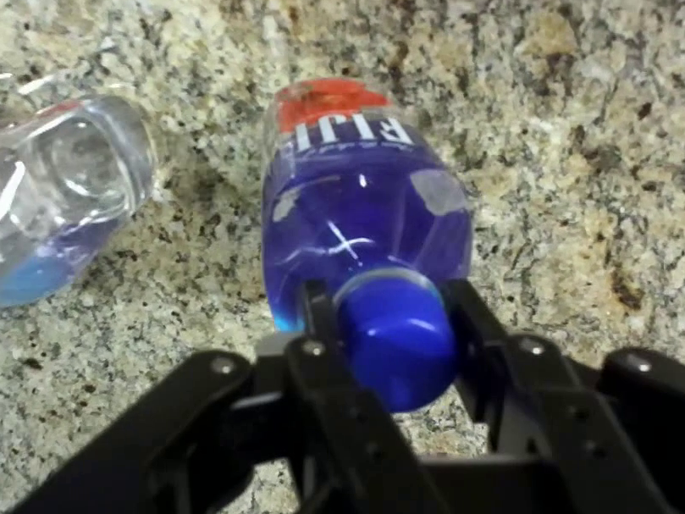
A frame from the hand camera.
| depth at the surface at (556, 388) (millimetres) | 114 |
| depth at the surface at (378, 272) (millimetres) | 164 |
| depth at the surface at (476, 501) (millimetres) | 91 |
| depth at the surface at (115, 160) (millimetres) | 287 |
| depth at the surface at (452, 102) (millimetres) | 335 |
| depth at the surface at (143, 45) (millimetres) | 322 |
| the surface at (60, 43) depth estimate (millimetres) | 322 |
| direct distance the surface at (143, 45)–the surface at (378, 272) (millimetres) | 227 |
